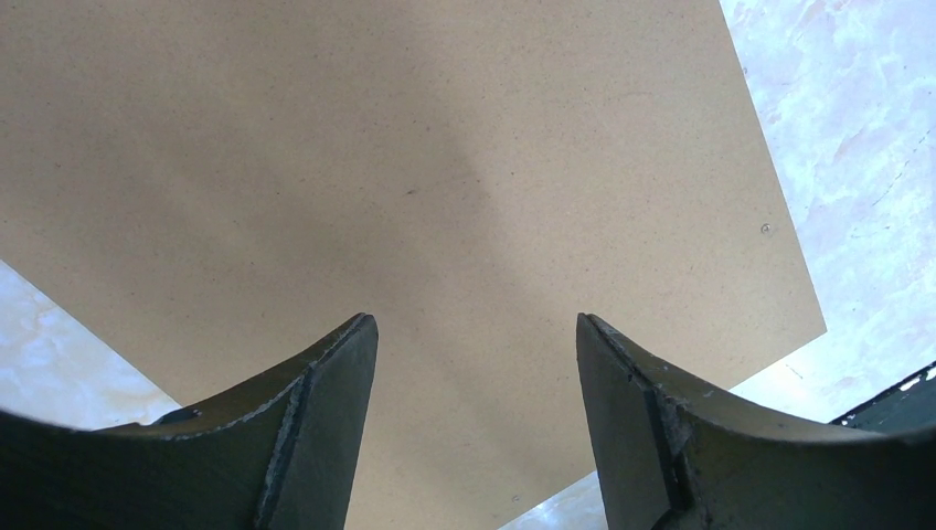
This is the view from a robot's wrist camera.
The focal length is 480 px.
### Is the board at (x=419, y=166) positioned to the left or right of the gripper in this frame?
Easy: left.

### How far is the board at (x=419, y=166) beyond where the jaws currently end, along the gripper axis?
Roughly 8.4 centimeters ahead of the tips.

